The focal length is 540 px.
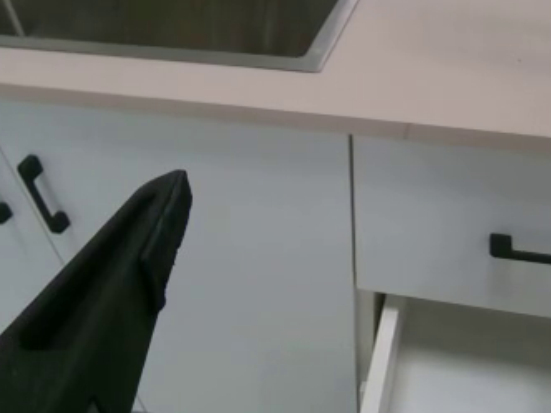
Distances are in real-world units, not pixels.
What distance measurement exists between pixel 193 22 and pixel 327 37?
43.8 cm

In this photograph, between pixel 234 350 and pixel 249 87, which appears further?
pixel 234 350

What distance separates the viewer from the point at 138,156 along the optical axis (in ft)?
1.863

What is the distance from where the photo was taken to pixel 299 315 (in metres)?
0.664

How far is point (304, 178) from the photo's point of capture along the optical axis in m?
0.521

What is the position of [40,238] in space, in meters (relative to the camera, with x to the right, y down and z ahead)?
(-0.281, 0.040, 0.713)

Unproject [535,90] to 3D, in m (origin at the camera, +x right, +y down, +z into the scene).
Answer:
(0.227, -0.102, 0.452)

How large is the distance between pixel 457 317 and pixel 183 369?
41.0 cm

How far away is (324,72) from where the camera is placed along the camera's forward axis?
507 millimetres

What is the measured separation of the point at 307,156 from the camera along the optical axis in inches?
19.75

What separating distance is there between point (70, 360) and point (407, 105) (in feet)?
1.331

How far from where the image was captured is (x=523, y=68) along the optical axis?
0.486 m

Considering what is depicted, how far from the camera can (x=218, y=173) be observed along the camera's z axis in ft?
1.806

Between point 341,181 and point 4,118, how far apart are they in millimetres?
344

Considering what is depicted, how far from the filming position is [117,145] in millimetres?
567

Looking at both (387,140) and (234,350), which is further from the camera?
(234,350)

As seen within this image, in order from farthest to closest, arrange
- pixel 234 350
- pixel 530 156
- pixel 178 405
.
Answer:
1. pixel 178 405
2. pixel 234 350
3. pixel 530 156

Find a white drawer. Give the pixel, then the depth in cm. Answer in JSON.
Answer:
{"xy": [513, 395], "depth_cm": 65.6}
